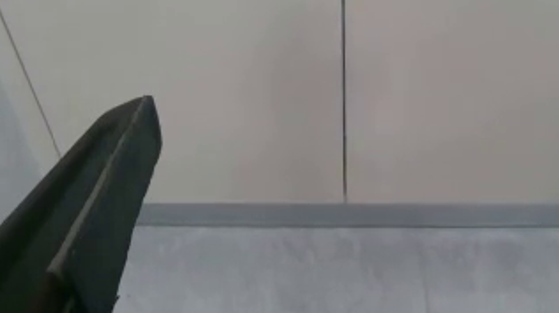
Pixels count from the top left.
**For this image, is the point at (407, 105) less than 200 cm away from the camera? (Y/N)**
Y.

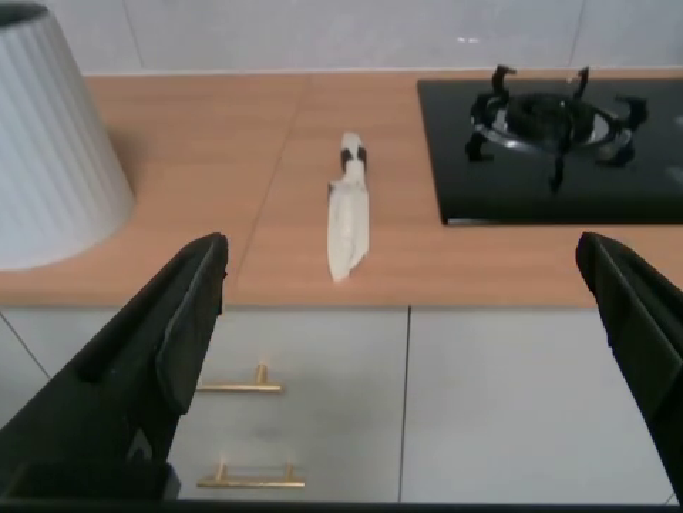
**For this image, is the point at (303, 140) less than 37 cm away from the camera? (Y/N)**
N.

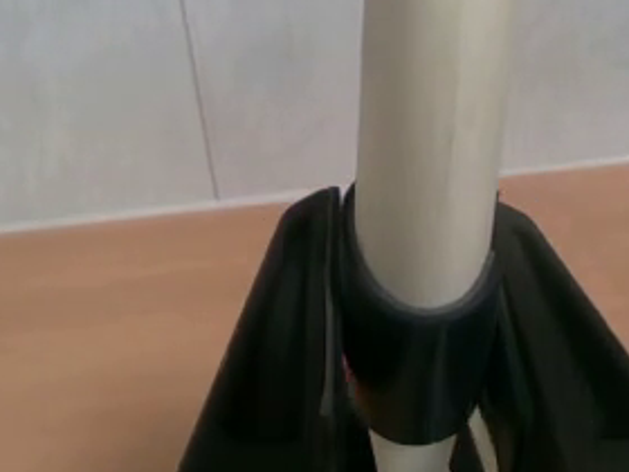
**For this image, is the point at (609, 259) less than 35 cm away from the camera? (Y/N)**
N.

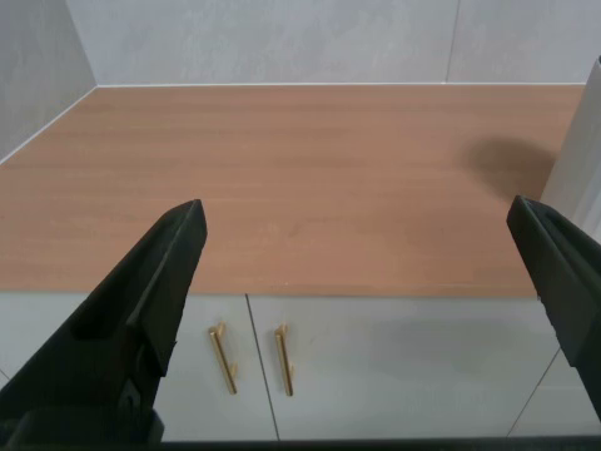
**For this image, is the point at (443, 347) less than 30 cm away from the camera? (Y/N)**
N.

